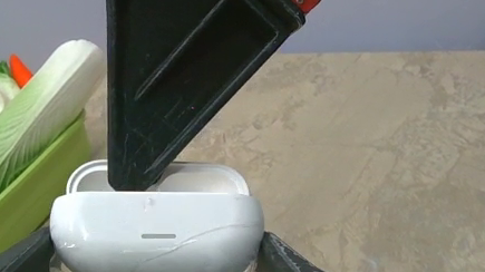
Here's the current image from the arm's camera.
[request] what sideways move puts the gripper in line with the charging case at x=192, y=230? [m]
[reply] 0.011m right.
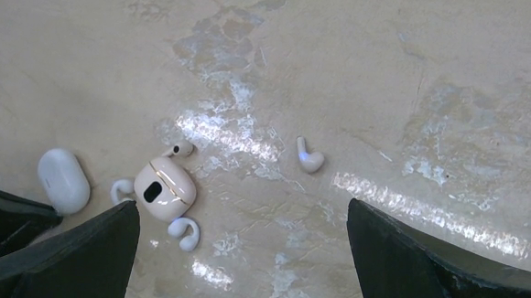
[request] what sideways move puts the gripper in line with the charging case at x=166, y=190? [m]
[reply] 0.063m left.
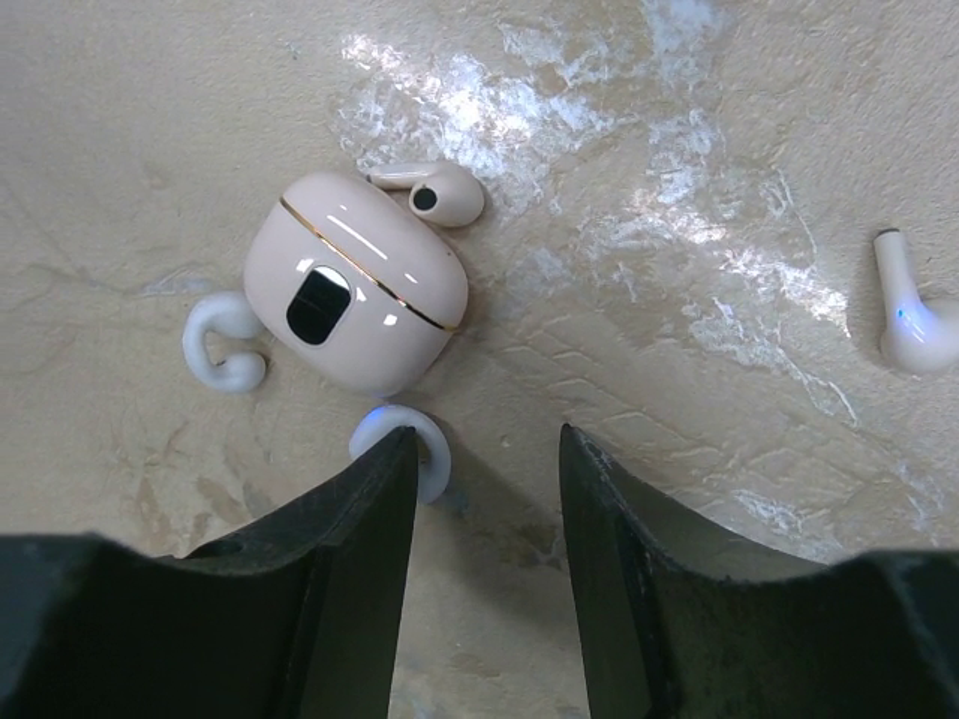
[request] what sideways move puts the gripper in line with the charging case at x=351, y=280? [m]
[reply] 0.030m left.
